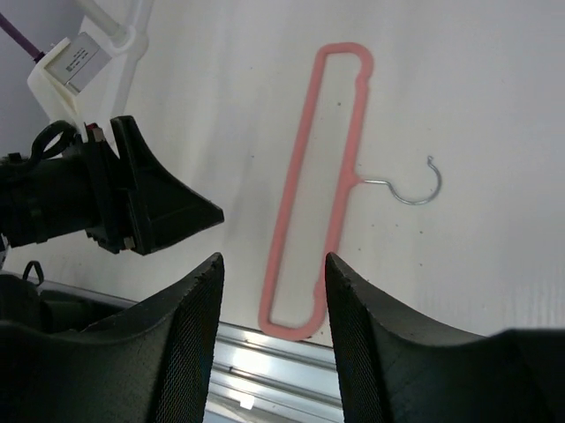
Measure the width of the thin pink bar from the image. Answer in inches. Leave out the unit. 2.9
Report the longest visible dimension of the thin pink bar. Answer in inches. Leave out the unit. 13.6
